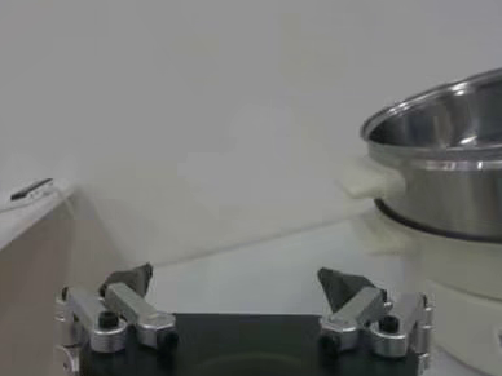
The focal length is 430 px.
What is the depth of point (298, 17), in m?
0.690
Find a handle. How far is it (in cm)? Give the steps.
Location: (369, 180)
Edges: (342, 177), (401, 177)
Apparent size = 401 − 342 = 59 px
True size ≈ 5.5 cm
Depth = focal length × true size / apparent size = 430 × 5.5 / 59 = 40.1 cm
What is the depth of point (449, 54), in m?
0.674
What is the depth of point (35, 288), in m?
0.881
